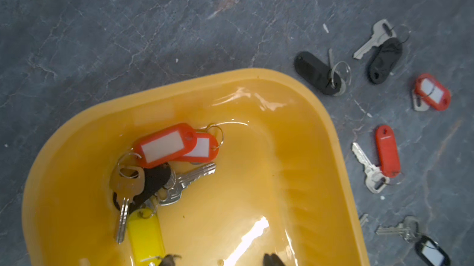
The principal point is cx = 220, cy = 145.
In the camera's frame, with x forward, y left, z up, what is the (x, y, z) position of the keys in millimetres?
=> (155, 47, -17)
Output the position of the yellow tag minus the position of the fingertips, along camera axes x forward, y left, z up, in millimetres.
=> (58, 57, -11)
